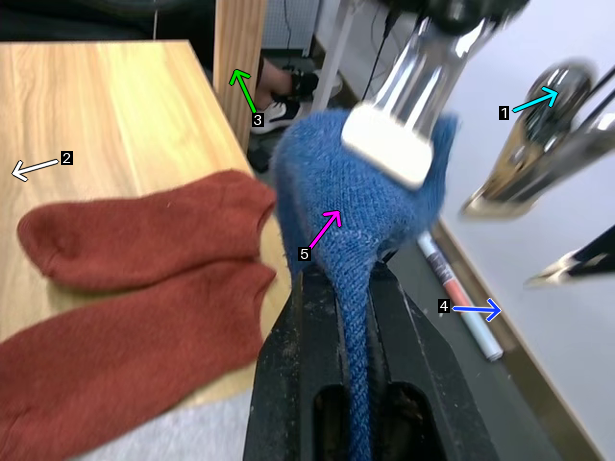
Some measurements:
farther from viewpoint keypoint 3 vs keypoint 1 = Keypoint 3
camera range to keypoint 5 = 89 mm
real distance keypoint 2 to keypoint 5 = 326 mm
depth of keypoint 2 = 301 mm
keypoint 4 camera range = 1045 mm
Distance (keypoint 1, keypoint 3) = 358 mm
